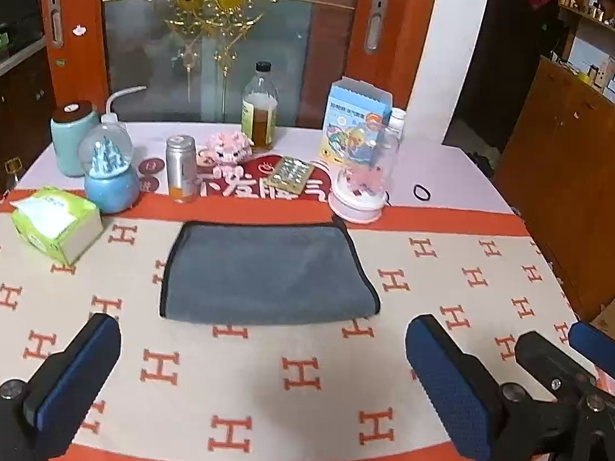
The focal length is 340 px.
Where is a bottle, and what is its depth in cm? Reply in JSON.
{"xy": [260, 95], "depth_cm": 67.0}
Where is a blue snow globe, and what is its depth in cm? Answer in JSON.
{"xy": [105, 150], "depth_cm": 51.5}
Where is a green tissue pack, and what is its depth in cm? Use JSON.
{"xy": [55, 221], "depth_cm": 45.2}
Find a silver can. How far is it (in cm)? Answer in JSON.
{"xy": [179, 145], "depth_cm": 54.3}
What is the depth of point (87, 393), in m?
0.084
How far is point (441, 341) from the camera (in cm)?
9.0
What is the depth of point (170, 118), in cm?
89.0
